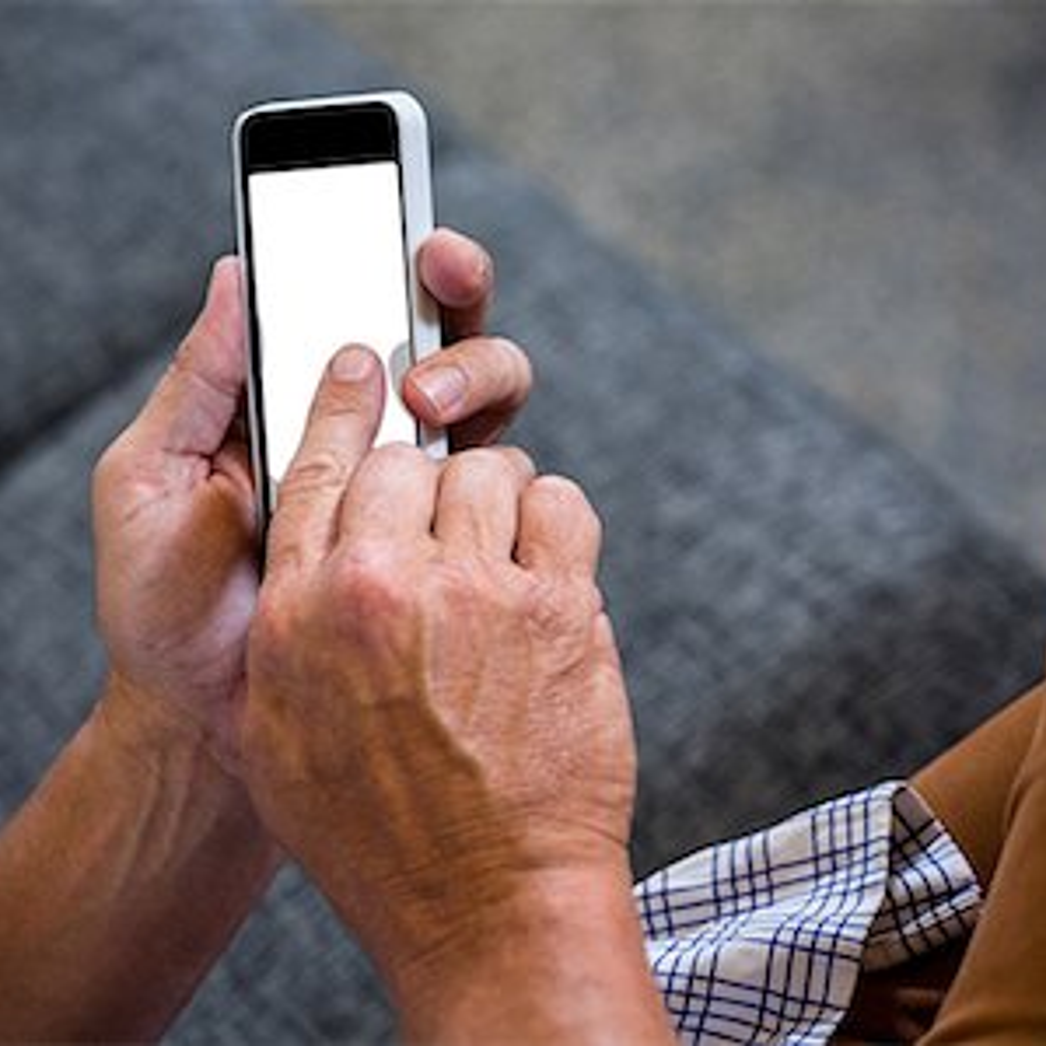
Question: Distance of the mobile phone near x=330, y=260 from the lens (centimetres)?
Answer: 92.6

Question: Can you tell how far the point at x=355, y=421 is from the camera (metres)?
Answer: 0.874

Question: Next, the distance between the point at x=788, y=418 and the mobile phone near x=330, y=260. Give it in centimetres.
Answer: 28.7

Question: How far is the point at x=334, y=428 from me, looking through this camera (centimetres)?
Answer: 87.1

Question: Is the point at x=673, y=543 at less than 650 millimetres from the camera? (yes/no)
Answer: no

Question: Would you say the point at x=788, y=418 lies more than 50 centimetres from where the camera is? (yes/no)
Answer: yes

